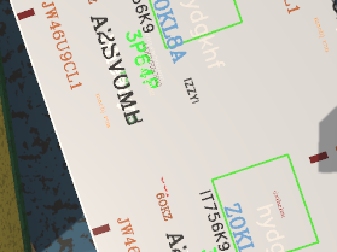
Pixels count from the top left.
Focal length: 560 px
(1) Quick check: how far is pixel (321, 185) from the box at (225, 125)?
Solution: approximately 2.9cm
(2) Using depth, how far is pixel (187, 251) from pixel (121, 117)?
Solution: approximately 3.9cm
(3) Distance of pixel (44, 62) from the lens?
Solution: approximately 15.2cm
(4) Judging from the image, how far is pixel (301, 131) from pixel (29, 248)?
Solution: approximately 16.4cm
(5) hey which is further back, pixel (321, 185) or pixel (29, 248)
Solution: pixel (29, 248)
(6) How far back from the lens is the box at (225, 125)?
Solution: approximately 14.5cm
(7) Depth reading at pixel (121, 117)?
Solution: approximately 15.0cm
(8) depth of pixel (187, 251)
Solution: approximately 15.1cm
